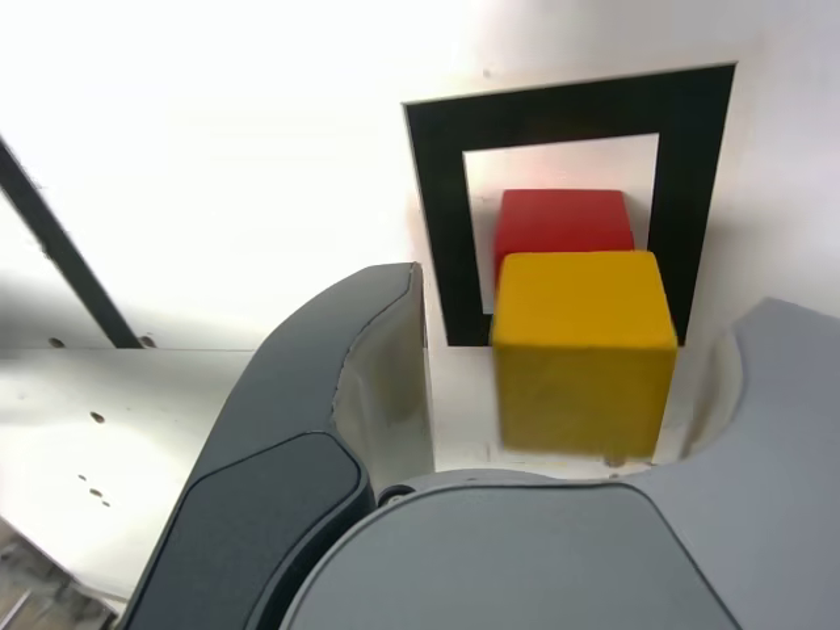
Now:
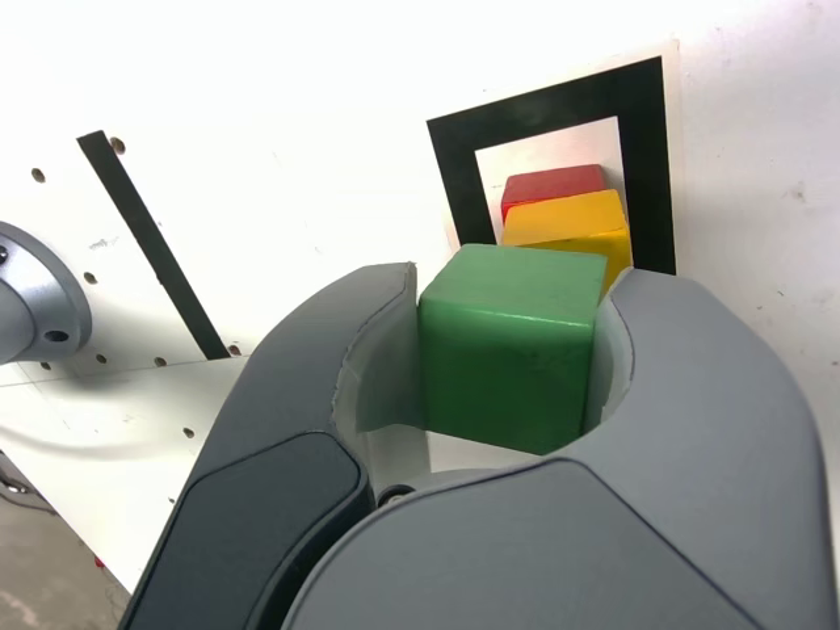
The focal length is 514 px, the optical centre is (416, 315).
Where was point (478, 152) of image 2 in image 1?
[467, 154]
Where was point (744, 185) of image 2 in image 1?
[796, 240]
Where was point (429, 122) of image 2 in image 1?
[408, 107]
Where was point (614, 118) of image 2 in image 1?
[655, 136]
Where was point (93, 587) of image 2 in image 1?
hidden
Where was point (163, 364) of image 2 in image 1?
[61, 345]
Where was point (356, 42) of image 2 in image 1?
out of view
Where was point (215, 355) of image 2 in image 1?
[125, 344]
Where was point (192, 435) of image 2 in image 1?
[101, 420]
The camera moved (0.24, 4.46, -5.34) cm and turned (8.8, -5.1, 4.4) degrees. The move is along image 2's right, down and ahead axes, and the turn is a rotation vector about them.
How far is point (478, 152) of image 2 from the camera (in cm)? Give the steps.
Match in image 1: (467, 154)
Lens distortion: small
With the camera's turn undone = (467, 154) rotated by (-8.8, 5.1, -4.4) degrees = (502, 231)
Parallax in y = 231 - 152 = 79 px
Pixels from centre = 231 - 315 = -84 px
Depth = (focal length × move down - pixels from centre × move ahead) / parallax = (514 × 4.46 - (-84) × (-5.34)) / 79 = (2292.44 - 448.56) / 79 = 1843.88 / 79 = 23.3 cm
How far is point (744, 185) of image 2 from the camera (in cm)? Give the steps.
Match in image 1: (796, 240)
Lens distortion: small
With the camera's turn undone = (796, 240) rotated by (-8.8, 5.1, -4.4) degrees = (861, 285)
Parallax in x = 861 - 744 = 117 px
Pixels from centre = 861 - 416 = 445 px
Depth = (focal length × move right - pixels from centre × move ahead) / parallax = (514 × 0.24 - 445 × (-5.34)) / 117 = (123.36 - (-2376.3)) / 117 = 2499.66 / 117 = 21.4 cm
